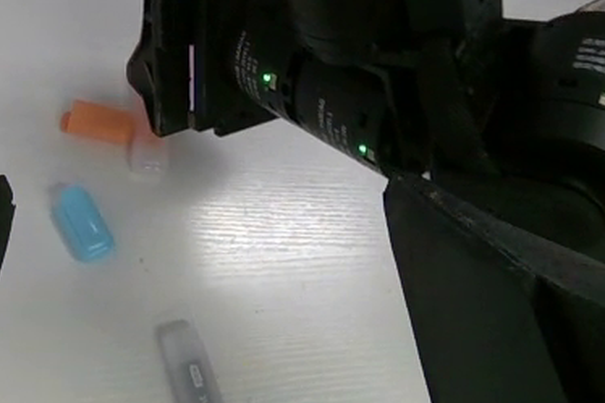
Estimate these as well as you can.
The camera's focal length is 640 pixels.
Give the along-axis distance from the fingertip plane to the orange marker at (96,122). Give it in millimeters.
169 millimeters
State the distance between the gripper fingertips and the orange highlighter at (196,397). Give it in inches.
10.0 inches
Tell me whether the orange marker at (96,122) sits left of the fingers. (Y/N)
Y
